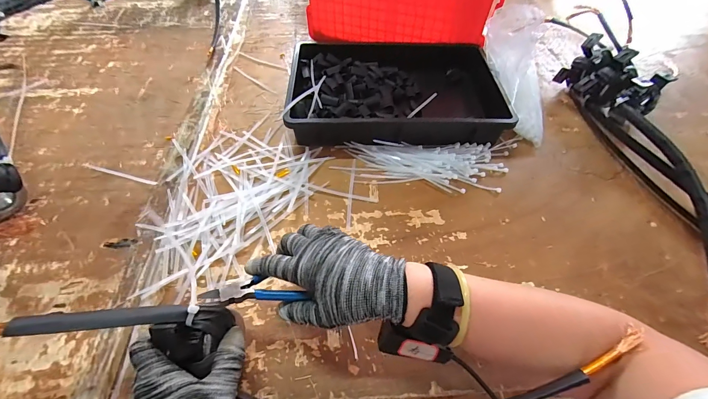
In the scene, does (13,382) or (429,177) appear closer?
(13,382)

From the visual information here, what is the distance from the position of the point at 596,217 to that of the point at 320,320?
1.407ft

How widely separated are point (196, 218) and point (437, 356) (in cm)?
35.1

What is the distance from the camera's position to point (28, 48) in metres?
0.697

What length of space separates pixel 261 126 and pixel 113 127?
25.5cm

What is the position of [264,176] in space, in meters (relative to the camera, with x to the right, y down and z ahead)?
(-0.138, -0.036, 0.488)

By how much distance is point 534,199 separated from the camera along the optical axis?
0.481 meters

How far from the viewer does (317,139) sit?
0.530 meters

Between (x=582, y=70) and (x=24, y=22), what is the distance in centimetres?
126.2

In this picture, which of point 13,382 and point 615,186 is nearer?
point 13,382

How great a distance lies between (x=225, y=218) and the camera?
0.434 meters

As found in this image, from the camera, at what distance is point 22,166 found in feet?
1.592

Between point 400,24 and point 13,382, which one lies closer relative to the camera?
point 13,382

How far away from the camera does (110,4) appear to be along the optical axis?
82.2 centimetres

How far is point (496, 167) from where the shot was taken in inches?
20.14

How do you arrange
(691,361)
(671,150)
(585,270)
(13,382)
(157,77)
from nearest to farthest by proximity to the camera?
(691,361)
(13,382)
(585,270)
(671,150)
(157,77)

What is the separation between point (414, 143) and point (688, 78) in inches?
26.12

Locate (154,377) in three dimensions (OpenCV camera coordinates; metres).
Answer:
(-0.159, 0.142, 0.252)

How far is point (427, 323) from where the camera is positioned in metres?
0.273

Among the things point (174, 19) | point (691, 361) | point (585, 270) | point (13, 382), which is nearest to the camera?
point (691, 361)

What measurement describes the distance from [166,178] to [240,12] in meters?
0.565

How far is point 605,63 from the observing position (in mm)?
582

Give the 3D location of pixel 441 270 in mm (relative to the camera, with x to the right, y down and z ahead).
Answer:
(81, 65, 291)
